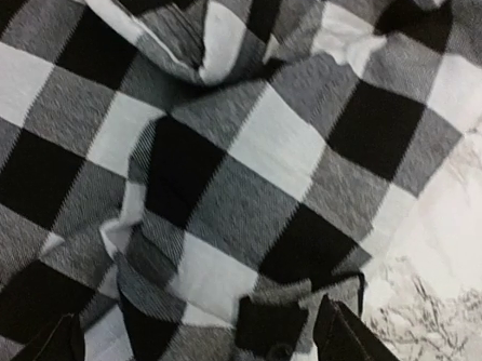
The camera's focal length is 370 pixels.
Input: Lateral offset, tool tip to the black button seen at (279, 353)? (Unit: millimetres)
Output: 40 mm right
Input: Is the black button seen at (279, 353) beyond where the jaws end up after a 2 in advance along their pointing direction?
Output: no
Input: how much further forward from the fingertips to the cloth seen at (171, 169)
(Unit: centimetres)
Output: 8.3 cm
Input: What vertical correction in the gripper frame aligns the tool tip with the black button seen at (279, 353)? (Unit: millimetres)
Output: 61 mm down
